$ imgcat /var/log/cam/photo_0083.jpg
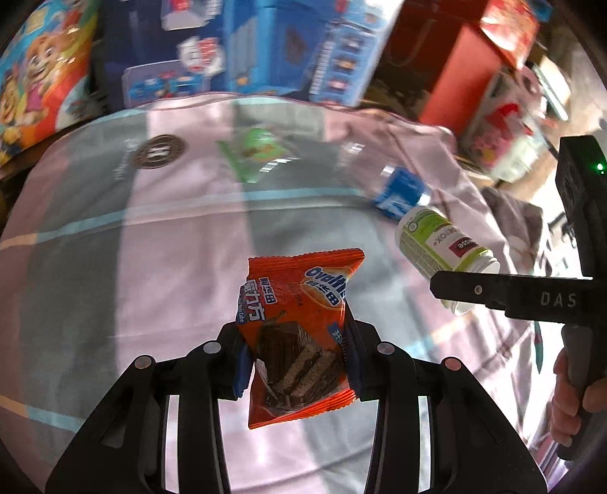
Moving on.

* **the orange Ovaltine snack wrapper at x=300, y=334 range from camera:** 8.9 cm
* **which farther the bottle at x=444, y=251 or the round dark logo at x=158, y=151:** the round dark logo
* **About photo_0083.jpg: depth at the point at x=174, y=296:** 17.2 cm
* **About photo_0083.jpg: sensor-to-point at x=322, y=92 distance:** 31.6 cm
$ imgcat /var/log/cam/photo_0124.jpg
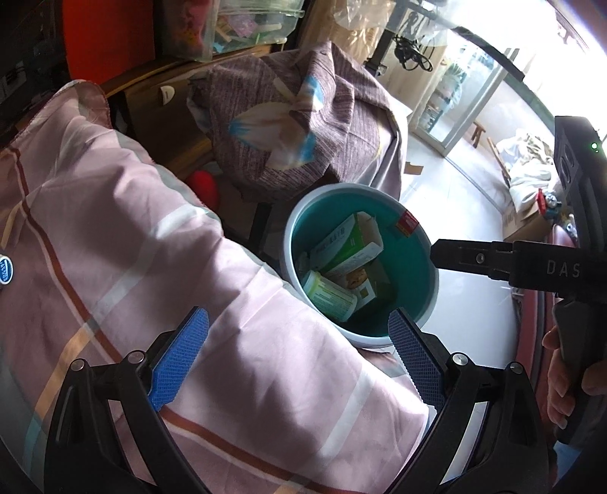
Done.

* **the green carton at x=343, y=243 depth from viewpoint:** 38.1 cm
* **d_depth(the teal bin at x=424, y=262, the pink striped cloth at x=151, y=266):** 16.4 cm
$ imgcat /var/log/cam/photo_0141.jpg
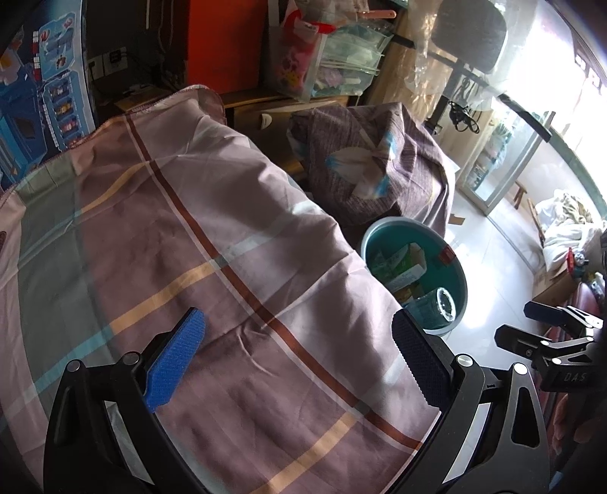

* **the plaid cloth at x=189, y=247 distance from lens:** 23.7 cm
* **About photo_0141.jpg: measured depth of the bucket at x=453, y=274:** 38.5 cm
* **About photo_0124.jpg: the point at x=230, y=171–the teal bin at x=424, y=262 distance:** 32.2 cm
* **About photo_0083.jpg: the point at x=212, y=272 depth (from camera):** 19.2 cm
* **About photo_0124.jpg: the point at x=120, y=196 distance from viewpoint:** 15.2 cm
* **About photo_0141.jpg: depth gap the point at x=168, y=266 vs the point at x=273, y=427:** 6.9 cm
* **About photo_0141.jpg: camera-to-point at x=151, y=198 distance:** 26.7 cm
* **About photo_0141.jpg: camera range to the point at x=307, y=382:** 18.0 cm
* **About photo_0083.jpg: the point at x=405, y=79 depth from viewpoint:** 46.1 cm
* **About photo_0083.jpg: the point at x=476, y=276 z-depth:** 10.9 cm
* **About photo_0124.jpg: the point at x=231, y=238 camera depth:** 69.3 cm
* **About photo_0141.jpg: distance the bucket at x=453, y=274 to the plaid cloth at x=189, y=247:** 45.7 cm
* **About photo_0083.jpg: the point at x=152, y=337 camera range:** 14.8 cm
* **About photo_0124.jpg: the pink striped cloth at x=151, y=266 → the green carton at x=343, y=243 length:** 29.5 cm
